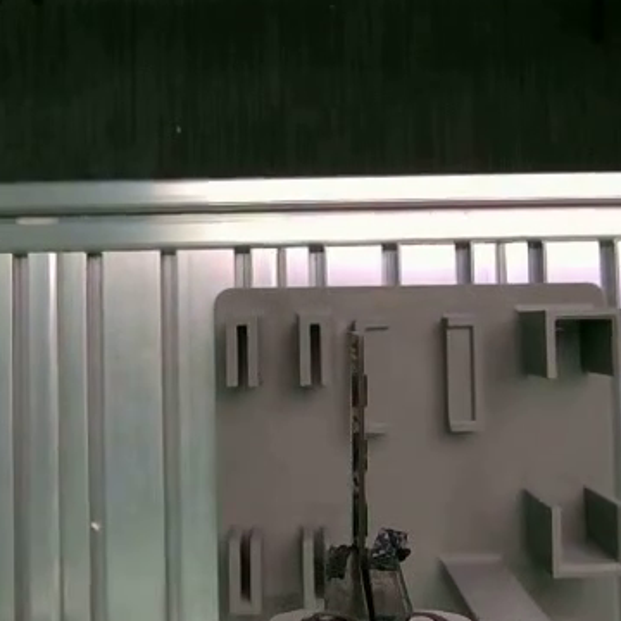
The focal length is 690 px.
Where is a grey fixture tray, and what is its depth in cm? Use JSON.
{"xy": [494, 423], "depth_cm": 35.7}
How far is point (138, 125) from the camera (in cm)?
116.7
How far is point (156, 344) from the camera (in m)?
0.362
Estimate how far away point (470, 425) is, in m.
0.345
